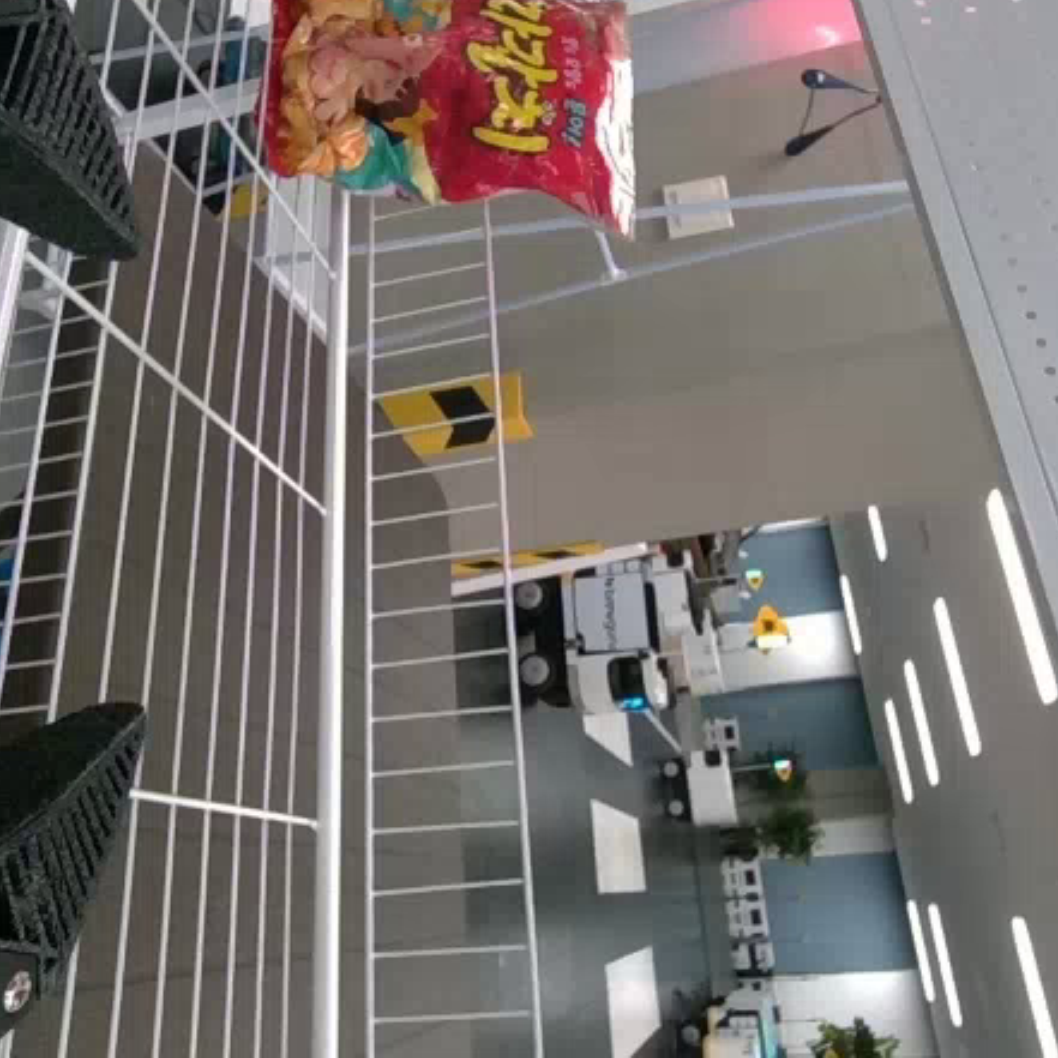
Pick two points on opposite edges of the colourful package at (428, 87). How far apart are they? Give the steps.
Physical size ≈ 20.9 cm
Edges: (271, 63), (629, 119)
Size in pixels = √((629 − 271)² + (119 − 63)²) = 362 px
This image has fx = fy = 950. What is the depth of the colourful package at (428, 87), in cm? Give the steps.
Distance from the camera = focal length × physical size / size in pixels = 950 × 20.9 / 362 = 54.8 cm
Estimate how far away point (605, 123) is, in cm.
54.7
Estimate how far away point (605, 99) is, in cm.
55.2
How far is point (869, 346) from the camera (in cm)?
157.6
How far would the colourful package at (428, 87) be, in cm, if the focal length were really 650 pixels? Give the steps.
Distance from the camera = focal length × physical size / size in pixels = 650 × 20.9 / 362 = 37.5 cm
